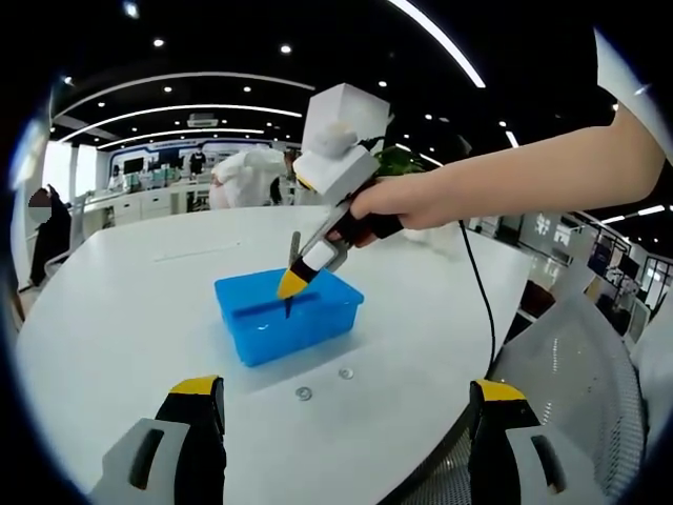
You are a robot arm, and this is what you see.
So how far is the point at (408, 305) from the point at (207, 114)?
1. 1552.8 cm
2. 2559.2 cm
3. 571.6 cm
4. 942.1 cm
Answer:
3. 571.6 cm
So how far is the point at (489, 176) from the point at (341, 244)?
1. 7.4 cm
2. 15.8 cm
3. 72.8 cm
4. 33.9 cm
Answer:
2. 15.8 cm
So how far is the point at (470, 209) from the point at (351, 417)?
1. 21.9 cm
2. 35.2 cm
Answer:
1. 21.9 cm
Which one is farther, camera-wise: the point at (408, 305) or the point at (470, 209)?
1. the point at (470, 209)
2. the point at (408, 305)
Answer:
2. the point at (408, 305)
What's the depth of the point at (380, 403) in this frame?
1. 19.9 cm
2. 149.4 cm
3. 39.0 cm
4. 76.3 cm
Answer:
1. 19.9 cm
Depth reading at the point at (489, 176)?
1. 30.2 cm
2. 14.0 cm
Answer:
2. 14.0 cm
How far back from the lens is the point at (341, 244)?
1. 40.1 cm
2. 23.0 cm
Answer:
2. 23.0 cm
